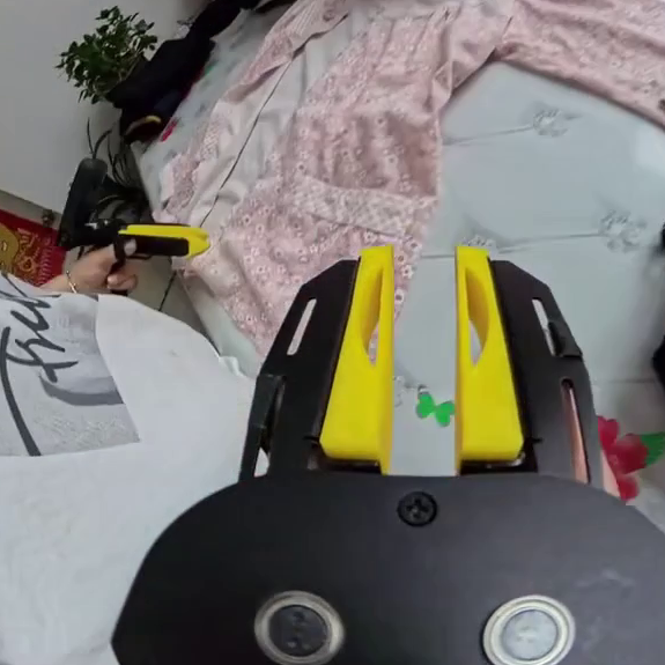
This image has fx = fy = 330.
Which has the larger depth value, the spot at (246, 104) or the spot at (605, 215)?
the spot at (246, 104)

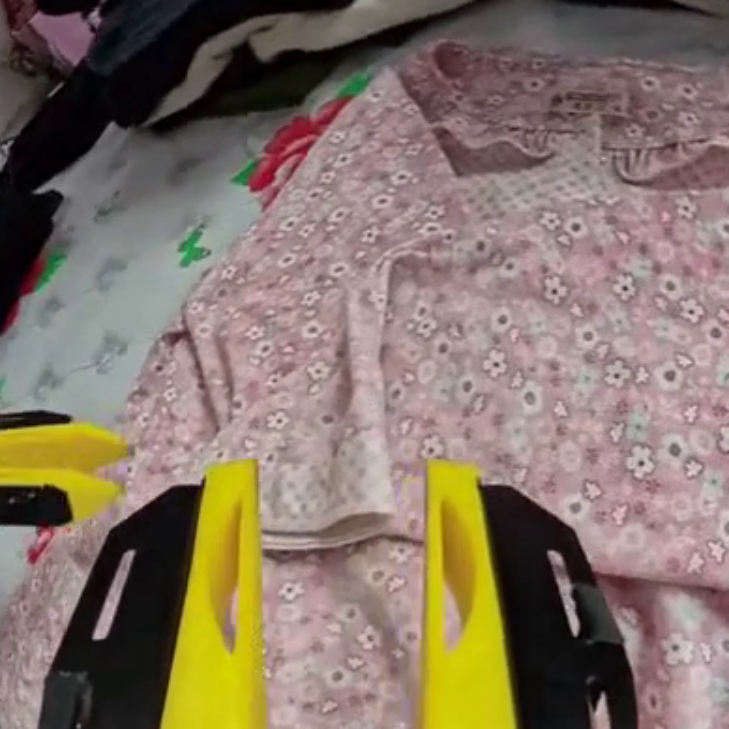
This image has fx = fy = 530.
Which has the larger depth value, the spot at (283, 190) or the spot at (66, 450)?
the spot at (283, 190)

